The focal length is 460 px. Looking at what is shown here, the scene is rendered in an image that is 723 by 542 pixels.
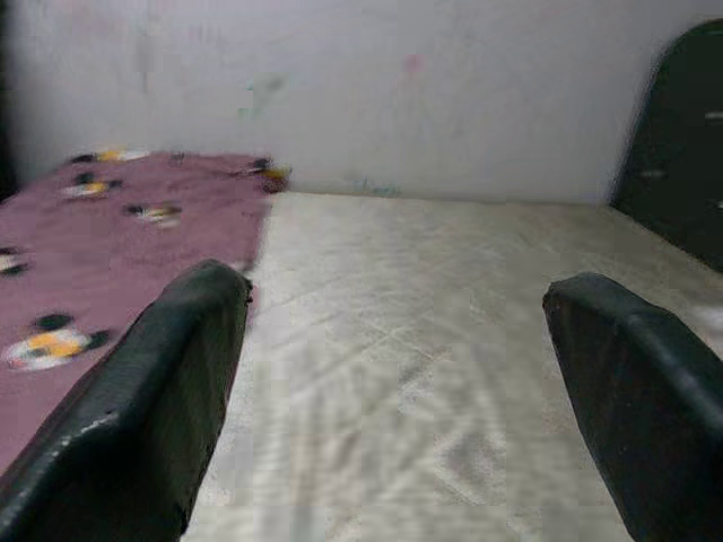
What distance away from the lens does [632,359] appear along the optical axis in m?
0.07

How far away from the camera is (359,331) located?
0.80 metres

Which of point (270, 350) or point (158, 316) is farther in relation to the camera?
point (270, 350)

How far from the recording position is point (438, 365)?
733 millimetres

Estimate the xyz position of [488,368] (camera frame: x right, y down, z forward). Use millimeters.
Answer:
(201, 162, 735)

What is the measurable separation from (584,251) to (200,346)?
1268 millimetres

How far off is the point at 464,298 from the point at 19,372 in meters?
0.74

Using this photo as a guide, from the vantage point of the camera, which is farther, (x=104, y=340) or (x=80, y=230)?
(x=80, y=230)

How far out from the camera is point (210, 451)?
3.27 inches

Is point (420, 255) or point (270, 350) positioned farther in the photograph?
point (420, 255)

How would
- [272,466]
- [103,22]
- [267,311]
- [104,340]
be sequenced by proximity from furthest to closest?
[103,22], [267,311], [104,340], [272,466]

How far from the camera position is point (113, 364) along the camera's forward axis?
0.06 metres

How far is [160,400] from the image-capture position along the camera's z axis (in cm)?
6.0

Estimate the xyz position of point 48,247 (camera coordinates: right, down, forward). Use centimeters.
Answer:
(-62.7, -3.8, 91.8)

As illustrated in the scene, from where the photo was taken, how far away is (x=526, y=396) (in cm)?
68.5

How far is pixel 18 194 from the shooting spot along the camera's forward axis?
3.641ft

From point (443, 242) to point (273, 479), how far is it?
0.77m

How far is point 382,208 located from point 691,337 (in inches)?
50.83

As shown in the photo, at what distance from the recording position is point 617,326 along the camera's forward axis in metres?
0.08

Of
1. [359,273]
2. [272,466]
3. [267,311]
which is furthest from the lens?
[359,273]

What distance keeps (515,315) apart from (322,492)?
0.52 meters

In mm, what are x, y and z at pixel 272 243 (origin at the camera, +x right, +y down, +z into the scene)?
(-208, -54, 1071)

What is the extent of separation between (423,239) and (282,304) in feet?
1.50
